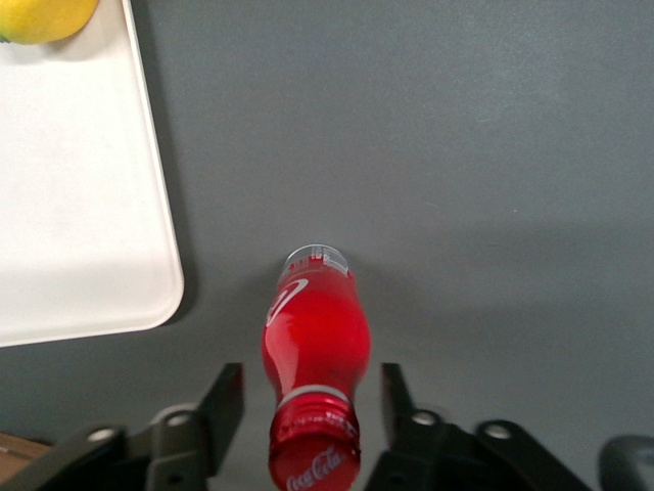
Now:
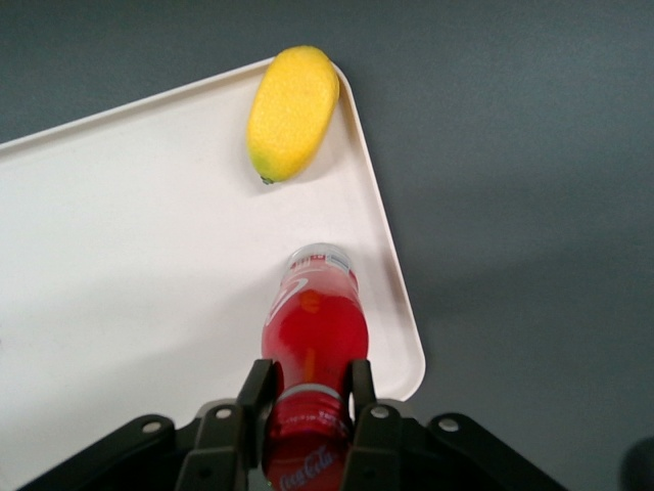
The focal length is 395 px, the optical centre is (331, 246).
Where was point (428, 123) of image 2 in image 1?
[218, 23]
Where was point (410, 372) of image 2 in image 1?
[169, 301]
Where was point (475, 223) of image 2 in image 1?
[259, 146]
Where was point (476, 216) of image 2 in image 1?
[261, 139]
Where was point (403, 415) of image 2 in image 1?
on the gripper
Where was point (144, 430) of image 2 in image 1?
on the gripper
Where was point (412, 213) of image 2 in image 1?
[190, 121]
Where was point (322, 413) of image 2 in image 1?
moved
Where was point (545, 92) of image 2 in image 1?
[350, 15]
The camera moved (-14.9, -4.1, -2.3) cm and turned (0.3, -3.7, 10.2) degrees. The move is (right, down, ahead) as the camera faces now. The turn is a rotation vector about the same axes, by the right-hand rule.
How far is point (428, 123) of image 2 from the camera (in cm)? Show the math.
Same point in image 1: (218, 23)
Lens distortion: small
With the camera's turn undone = (218, 23) rotated by (-0.3, 3.7, -10.2) degrees = (209, 51)
Parallax in x = 209 - 428 = -219 px
Pixels from centre = 209 - 331 = -122 px
Depth = (focal length * move right - pixels from centre * move ahead) / parallax = (395 * (-14.9) - (-122) * (-2.3)) / (-219) = (-5885.5 - 280.6) / (-219) = -6166.1 / (-219) = 28.2 cm
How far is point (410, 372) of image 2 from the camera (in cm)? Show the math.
Same point in image 1: (169, 301)
Lens distortion: small
With the camera's turn undone = (169, 301) rotated by (-0.3, 3.7, -10.2) degrees = (210, 327)
Parallax in x = 210 - 410 = -200 px
Pixels from centre = 210 - 331 = -121 px
Depth = (focal length * move right - pixels from centre * move ahead) / parallax = (395 * (-14.9) - (-121) * (-2.3)) / (-200) = (-5885.5 - 278.3) / (-200) = -6163.8 / (-200) = 30.8 cm
